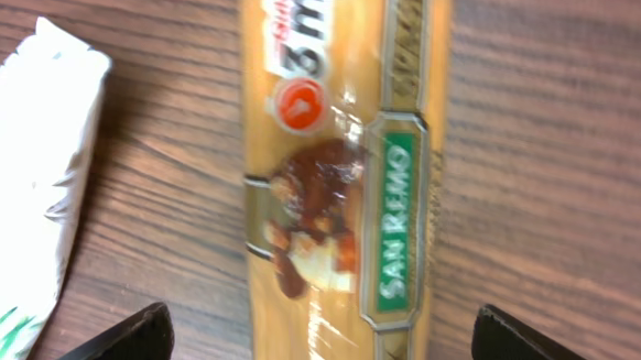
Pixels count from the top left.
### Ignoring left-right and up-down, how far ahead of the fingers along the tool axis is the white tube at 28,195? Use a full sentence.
Moving straight along its axis, the tool tip reaches the level of the white tube at 28,195 after 0.047 m.

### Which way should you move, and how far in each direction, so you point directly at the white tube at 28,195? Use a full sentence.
Aligning the claw with the white tube at 28,195 in the end effector's frame takes 0.109 m to the left and 0.016 m up.

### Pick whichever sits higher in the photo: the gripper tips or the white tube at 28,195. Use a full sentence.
In the photo, the white tube at 28,195 appears higher than the gripper tips.

